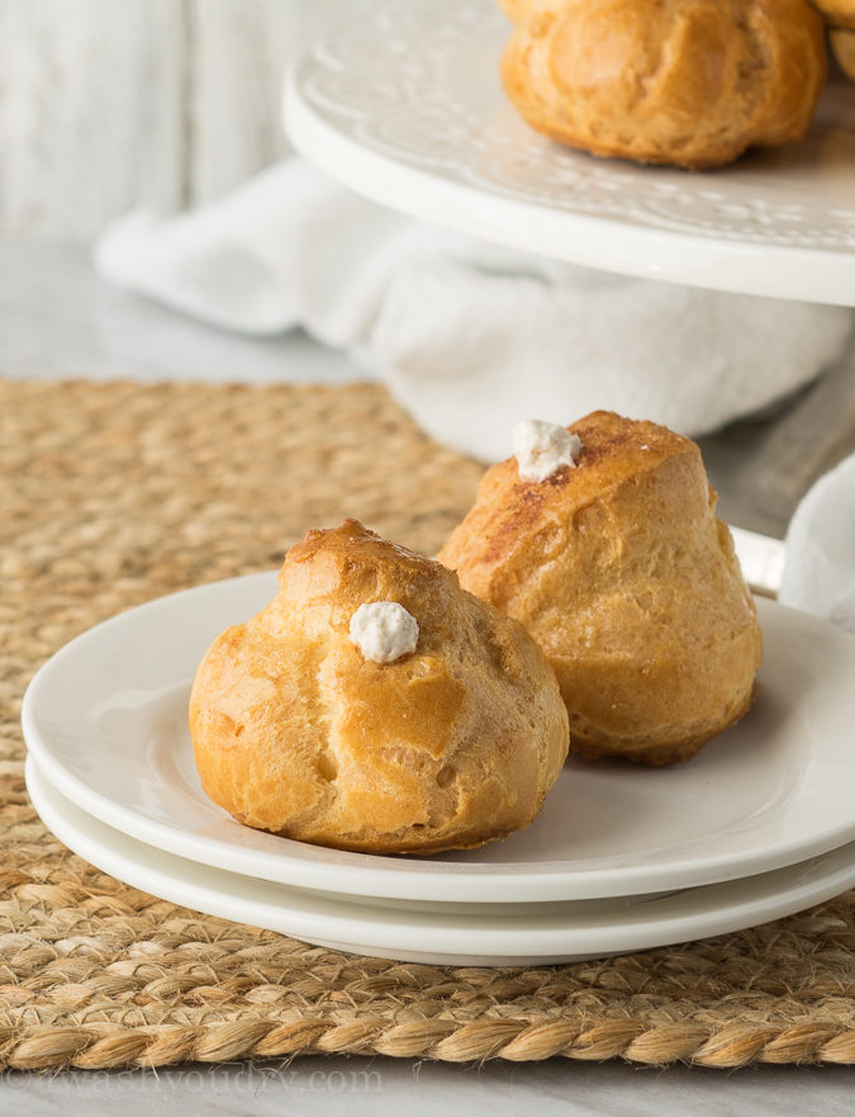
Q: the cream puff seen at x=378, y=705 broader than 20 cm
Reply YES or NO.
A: NO.
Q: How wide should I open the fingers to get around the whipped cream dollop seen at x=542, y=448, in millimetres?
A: 14 mm.
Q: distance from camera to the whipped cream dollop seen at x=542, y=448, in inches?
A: 20.7 in.
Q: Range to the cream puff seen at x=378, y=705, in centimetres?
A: 46.8 cm.
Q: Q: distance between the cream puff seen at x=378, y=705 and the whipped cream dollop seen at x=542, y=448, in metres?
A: 0.084 m.
